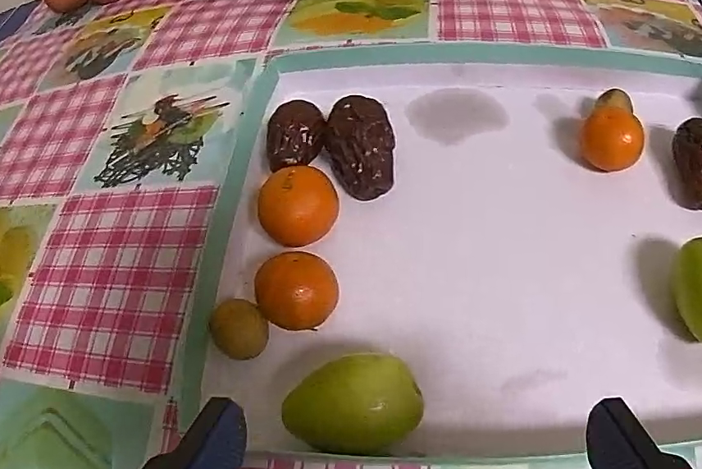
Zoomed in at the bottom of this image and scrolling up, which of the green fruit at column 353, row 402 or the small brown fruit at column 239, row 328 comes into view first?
The green fruit
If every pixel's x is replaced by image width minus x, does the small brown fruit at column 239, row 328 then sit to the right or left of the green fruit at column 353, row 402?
Right
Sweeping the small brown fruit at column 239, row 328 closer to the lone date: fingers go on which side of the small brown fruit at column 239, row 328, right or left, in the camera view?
Left
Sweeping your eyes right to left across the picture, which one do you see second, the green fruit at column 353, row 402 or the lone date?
The green fruit
